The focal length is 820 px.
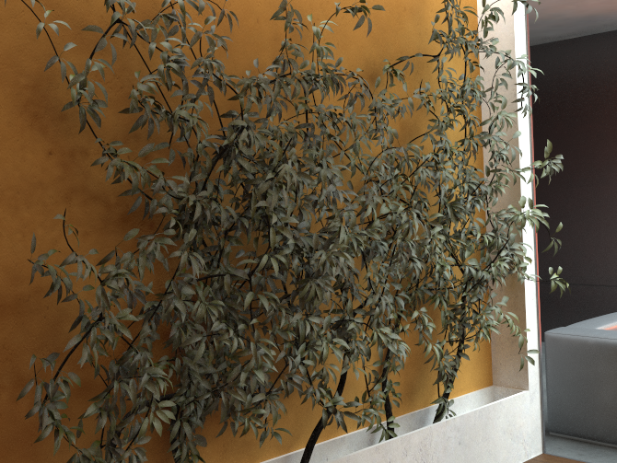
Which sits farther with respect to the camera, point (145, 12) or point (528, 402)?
point (528, 402)

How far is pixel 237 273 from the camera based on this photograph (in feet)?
9.64

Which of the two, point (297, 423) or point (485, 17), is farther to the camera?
point (485, 17)

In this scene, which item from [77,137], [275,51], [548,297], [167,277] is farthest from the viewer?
[548,297]

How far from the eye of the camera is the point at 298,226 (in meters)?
3.40

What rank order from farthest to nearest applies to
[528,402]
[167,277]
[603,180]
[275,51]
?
[603,180]
[528,402]
[275,51]
[167,277]

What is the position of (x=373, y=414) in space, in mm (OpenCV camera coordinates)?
(330, 927, 4143)

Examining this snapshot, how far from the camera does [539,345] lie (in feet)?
15.5

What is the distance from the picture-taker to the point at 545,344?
5079 millimetres

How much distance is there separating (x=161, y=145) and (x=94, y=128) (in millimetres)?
258

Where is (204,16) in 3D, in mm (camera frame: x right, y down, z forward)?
(-436, -910, 3454)

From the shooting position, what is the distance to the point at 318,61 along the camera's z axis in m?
3.89

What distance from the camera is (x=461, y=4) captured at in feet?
15.2

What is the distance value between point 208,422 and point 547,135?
562cm

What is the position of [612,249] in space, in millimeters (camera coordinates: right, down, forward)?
(2869, 174, 7575)

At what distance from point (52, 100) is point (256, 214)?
86cm

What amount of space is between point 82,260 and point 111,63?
804 millimetres

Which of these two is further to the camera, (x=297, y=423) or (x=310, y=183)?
(x=297, y=423)

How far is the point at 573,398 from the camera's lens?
16.2 ft

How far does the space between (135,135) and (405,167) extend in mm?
1610

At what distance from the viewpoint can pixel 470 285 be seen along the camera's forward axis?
463 cm

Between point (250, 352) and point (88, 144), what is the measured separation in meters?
0.99

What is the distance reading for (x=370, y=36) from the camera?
4.14m
